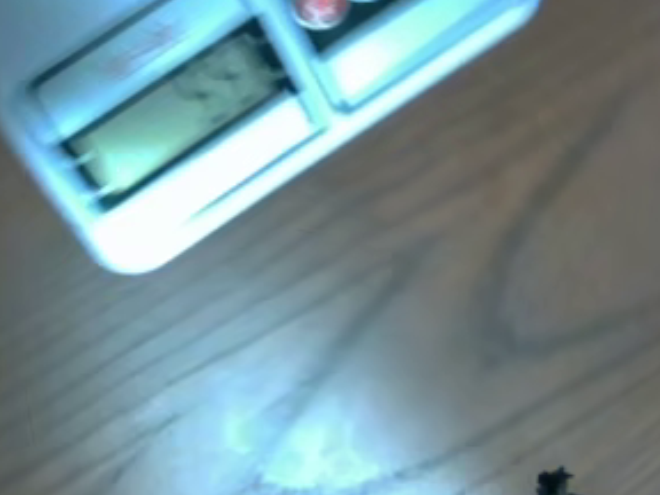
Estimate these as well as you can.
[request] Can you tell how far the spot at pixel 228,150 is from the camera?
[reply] Depth: 21.0 cm.
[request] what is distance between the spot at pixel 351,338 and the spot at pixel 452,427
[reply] Approximately 5.1 cm.
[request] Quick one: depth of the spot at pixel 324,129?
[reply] The spot at pixel 324,129 sits about 22.0 cm away.
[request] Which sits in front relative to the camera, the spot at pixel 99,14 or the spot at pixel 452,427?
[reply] The spot at pixel 99,14 is in front.
